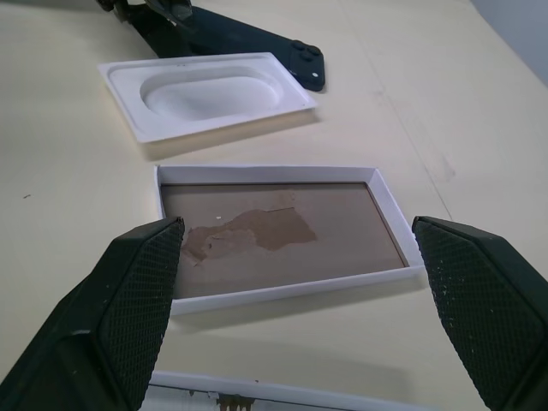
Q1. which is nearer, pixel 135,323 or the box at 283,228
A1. Pixel 135,323

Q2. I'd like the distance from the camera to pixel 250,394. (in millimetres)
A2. 169 mm

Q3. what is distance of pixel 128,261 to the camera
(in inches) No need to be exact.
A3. 3 in

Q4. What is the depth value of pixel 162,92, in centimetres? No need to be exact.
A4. 30 cm

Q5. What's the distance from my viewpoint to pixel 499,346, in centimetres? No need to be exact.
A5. 7 cm

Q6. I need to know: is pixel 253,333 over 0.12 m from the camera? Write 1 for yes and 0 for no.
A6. 1

